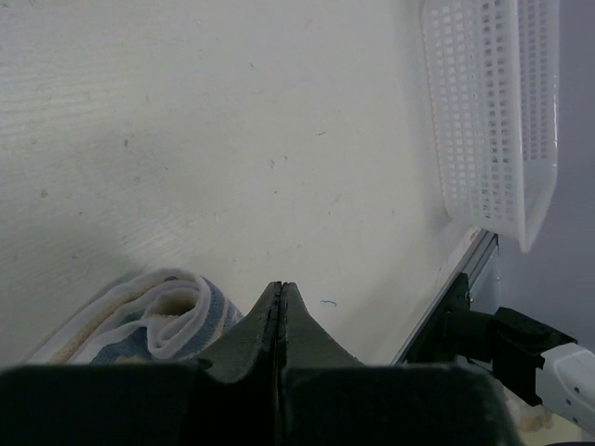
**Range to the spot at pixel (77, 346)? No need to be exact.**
around 17 cm

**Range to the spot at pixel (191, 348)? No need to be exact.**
around 16 cm

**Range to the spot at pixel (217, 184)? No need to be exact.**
around 22 cm

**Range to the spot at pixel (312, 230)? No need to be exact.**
around 30 cm

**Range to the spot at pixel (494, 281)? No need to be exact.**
around 71 cm

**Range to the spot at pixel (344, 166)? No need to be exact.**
around 32 cm

